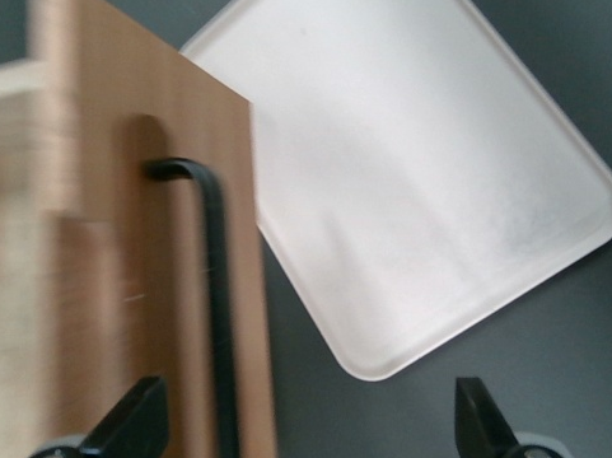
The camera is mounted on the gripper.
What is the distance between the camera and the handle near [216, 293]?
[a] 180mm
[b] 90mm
[a]

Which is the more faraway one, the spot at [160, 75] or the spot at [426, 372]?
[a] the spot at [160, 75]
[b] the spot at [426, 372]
[b]

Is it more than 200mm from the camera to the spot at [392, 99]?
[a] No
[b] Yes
[b]

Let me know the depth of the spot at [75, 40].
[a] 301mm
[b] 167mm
[b]

